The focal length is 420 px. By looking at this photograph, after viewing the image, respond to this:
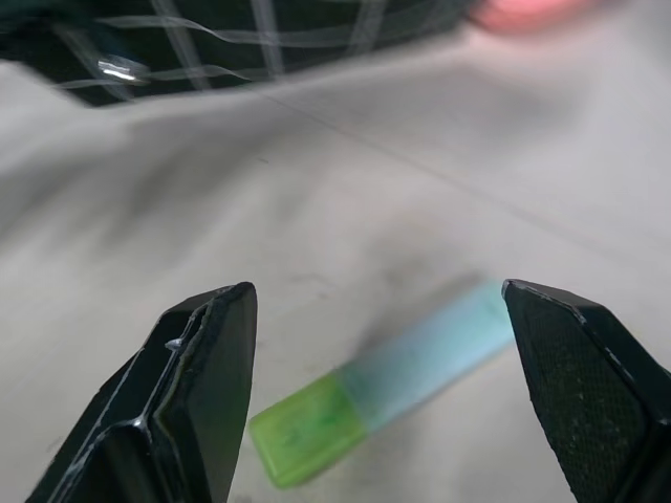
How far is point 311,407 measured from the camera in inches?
6.00

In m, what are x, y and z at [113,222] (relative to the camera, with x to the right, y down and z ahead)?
(-0.109, -0.015, 0.207)

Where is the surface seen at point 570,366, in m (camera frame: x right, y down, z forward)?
(0.043, 0.020, 0.073)

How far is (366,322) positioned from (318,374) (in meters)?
0.030

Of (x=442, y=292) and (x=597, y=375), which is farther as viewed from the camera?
(x=442, y=292)

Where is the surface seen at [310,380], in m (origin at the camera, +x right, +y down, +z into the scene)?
(-0.008, 0.050, 0.159)

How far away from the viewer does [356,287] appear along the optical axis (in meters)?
0.184

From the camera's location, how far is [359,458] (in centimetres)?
14.2

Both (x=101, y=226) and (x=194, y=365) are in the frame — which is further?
(x=101, y=226)

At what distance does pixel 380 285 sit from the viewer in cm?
18.4

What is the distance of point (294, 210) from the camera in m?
0.210

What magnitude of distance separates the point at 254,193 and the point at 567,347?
17.0 centimetres

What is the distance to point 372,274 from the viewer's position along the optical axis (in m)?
0.188

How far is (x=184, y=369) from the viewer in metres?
0.061

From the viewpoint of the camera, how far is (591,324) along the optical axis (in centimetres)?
7.0

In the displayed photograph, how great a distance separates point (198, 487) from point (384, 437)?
0.099m

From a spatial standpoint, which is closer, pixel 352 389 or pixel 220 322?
pixel 220 322

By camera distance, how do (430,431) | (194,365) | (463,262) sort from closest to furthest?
(194,365) < (430,431) < (463,262)

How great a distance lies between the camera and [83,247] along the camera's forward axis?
0.663 ft

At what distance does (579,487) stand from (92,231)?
0.217 metres

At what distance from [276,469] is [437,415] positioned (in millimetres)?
60

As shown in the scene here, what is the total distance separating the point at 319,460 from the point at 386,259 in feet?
0.295

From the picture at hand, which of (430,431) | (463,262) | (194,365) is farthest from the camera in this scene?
(463,262)
